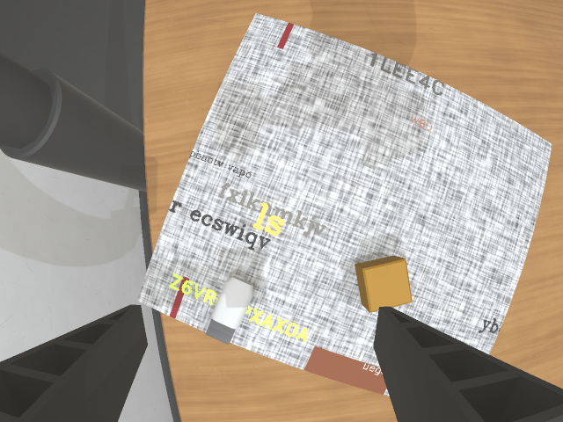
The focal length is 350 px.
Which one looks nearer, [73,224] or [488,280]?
[488,280]

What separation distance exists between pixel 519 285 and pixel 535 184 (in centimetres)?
9.3

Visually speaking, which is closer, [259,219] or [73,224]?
[259,219]

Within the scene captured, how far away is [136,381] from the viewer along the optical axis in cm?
81.4

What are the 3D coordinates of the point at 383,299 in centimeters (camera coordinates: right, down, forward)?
(7.1, 6.1, 23.2)

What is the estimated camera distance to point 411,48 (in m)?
0.275

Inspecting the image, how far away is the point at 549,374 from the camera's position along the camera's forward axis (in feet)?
0.848

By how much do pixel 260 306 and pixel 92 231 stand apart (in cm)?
62.4

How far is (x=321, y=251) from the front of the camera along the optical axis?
0.875 feet

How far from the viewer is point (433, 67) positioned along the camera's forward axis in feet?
0.898

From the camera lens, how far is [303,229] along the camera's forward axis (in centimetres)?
26.8

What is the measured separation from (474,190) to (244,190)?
0.191 meters

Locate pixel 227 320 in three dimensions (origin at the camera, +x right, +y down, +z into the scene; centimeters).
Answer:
(-4.0, 8.2, 25.3)

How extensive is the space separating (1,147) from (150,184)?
16.4cm

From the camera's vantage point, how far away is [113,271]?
2.636 feet

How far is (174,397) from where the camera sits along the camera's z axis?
3.269 ft
